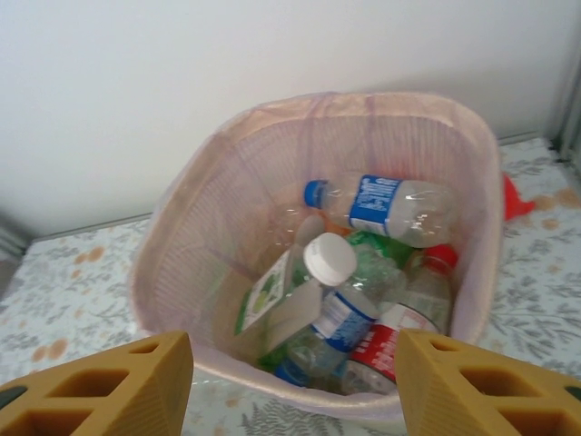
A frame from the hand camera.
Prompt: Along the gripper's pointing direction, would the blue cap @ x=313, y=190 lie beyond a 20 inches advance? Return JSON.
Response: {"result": false}

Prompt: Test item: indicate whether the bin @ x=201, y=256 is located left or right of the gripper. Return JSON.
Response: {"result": "left"}

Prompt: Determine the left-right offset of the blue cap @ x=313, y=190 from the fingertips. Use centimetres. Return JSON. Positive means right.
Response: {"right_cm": 2.4}

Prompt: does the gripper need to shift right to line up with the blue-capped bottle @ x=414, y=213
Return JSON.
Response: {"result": true}

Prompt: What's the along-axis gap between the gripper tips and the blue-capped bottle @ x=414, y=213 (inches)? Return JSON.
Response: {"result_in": 8.5}

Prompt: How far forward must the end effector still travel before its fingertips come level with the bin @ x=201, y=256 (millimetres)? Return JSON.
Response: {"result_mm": 217}

